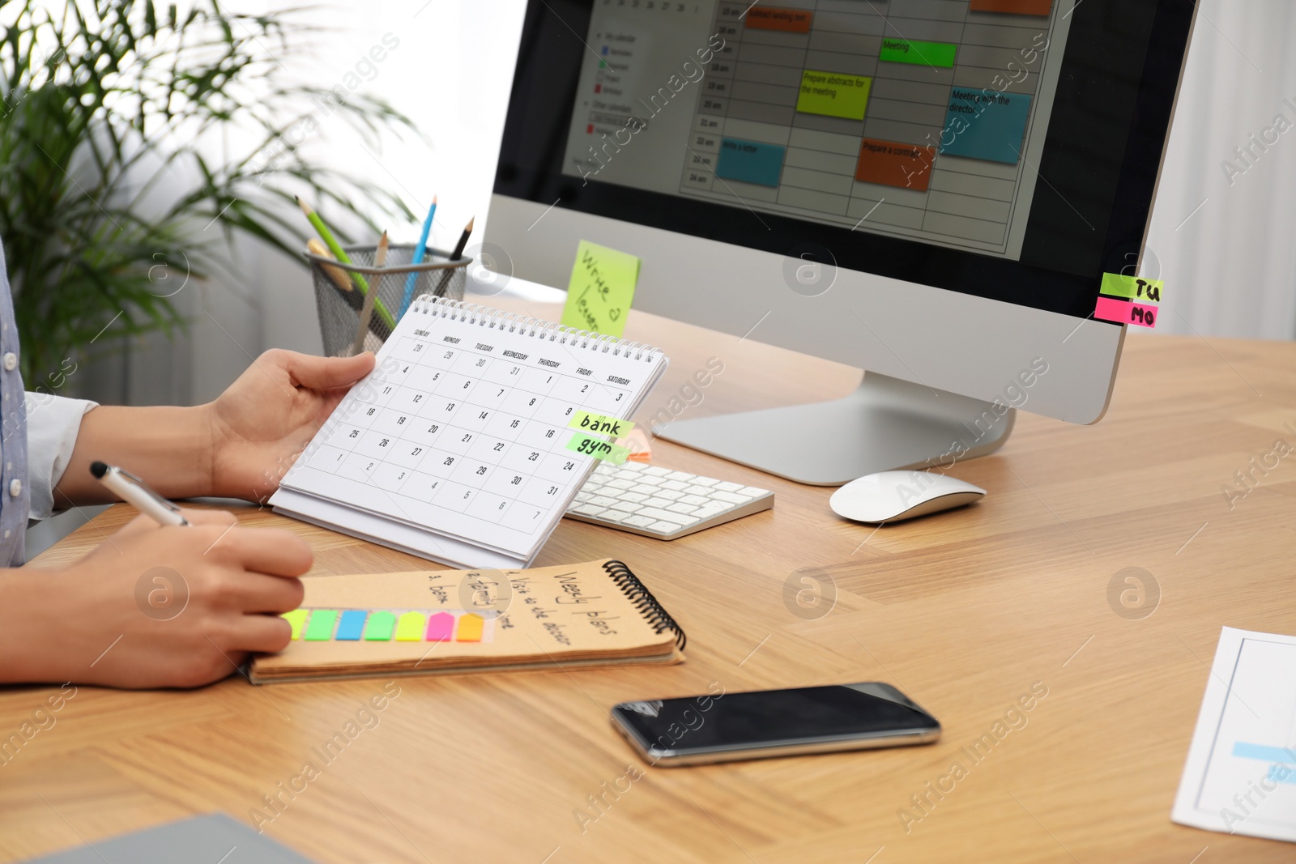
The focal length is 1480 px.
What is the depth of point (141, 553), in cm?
62.4
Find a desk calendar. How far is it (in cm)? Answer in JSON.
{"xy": [466, 433], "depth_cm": 77.2}
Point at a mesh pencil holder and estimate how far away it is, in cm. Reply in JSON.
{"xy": [388, 287], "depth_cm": 93.2}
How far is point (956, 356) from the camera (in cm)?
83.6
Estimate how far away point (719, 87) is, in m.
0.95
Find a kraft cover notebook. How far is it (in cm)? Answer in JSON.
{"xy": [475, 622], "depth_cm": 66.0}
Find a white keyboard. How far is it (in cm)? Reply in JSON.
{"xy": [662, 500], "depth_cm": 83.2}
